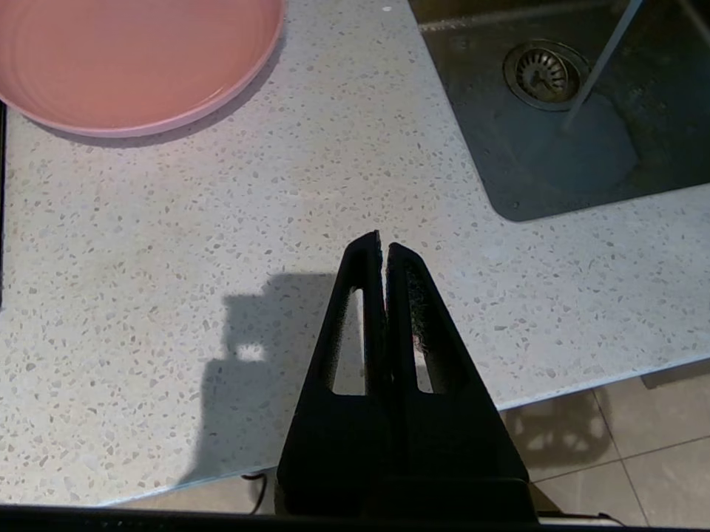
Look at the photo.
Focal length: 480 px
is the camera less than 0.1 metres away from the spot at pixel (306, 151)
Yes or no? -> no
In this picture, how far from the camera is the spot at pixel (84, 115) (meters)? Answer in a sentence. -> The depth is 0.306 metres.
Estimate the camera's range to the spot at pixel (92, 194). [meters] Tell me briefly. -> Somewhere near 0.293 metres.
the depth at the spot at pixel (233, 96) (meters)? Answer in a sentence. -> It's 0.301 metres away.
the spot at pixel (470, 311) further than 0.1 metres from cam
Yes or no? -> yes
Find the distance between the spot at pixel (302, 307) and the camera. [meters] Answer in a sentence. -> The depth is 0.275 metres.
Distance from the spot at pixel (302, 307) to the spot at pixel (84, 115) (meters)? Tell me briefly. -> Somewhere around 0.191 metres.
